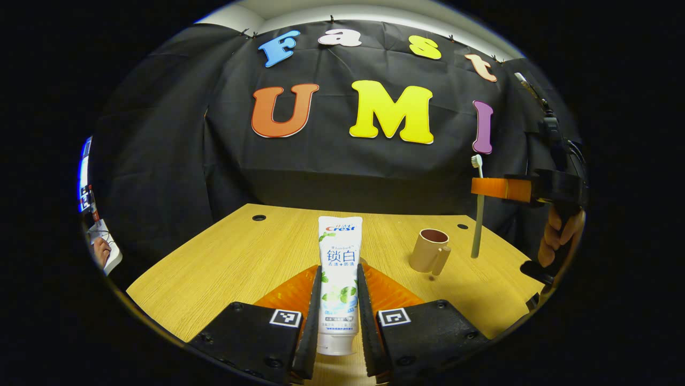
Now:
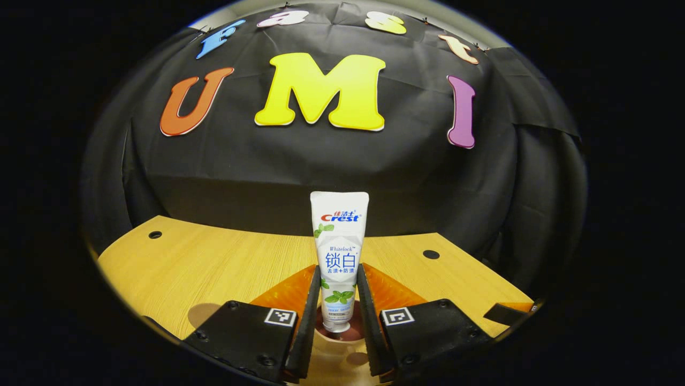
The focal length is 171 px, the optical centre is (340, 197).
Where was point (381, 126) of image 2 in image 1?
[431, 141]
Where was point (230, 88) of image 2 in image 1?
[321, 103]
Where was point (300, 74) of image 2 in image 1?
[377, 100]
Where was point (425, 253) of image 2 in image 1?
[459, 226]
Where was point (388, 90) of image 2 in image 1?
[434, 113]
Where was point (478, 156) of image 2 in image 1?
[496, 159]
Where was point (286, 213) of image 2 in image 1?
[371, 197]
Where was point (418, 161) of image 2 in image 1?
[453, 164]
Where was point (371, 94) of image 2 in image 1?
[424, 118]
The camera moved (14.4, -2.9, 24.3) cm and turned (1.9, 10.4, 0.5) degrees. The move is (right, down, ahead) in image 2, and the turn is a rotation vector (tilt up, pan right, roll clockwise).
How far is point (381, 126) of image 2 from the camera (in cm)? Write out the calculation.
Same point in image 1: (431, 141)
Lens distortion: too large to triangulate
Depth by eye: about 40.4 cm
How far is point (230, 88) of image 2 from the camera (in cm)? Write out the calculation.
Same point in image 1: (321, 103)
Lens distortion: too large to triangulate
Depth by eye: about 32.0 cm
